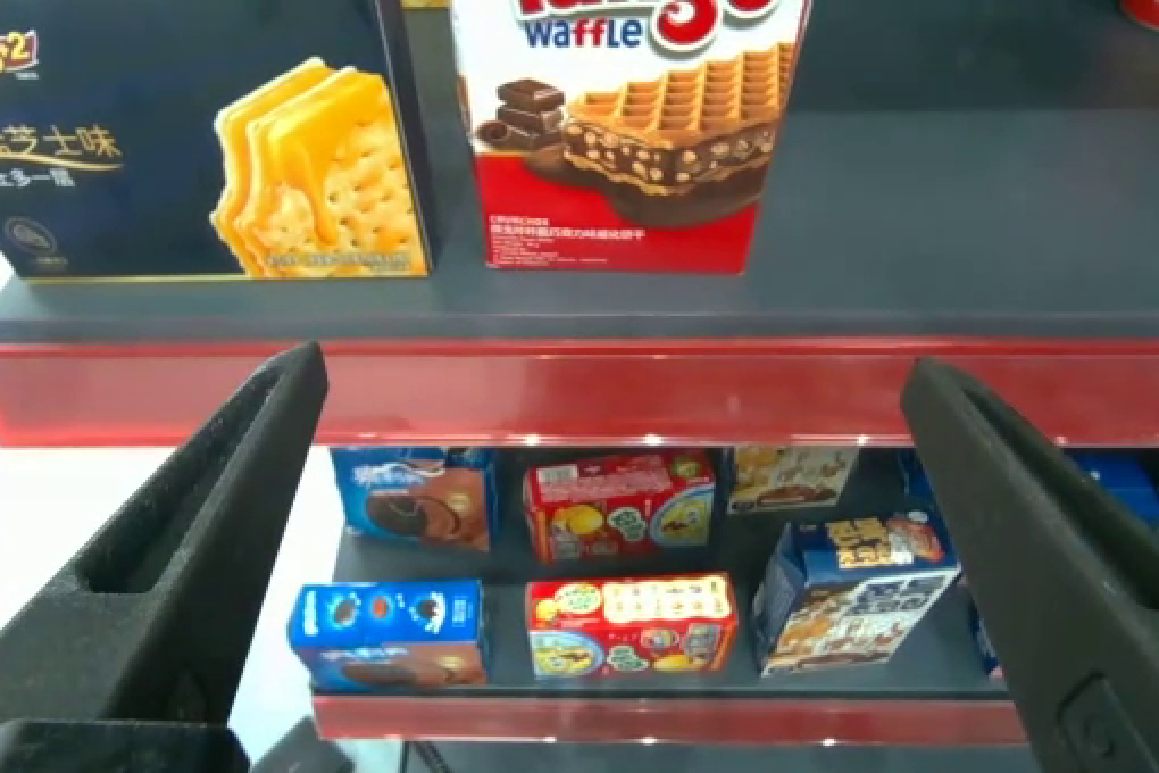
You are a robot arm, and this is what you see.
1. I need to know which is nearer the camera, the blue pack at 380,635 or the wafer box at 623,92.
wafer box
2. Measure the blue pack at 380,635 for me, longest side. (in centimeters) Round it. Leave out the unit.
13
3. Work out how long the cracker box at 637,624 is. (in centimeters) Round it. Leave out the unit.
13
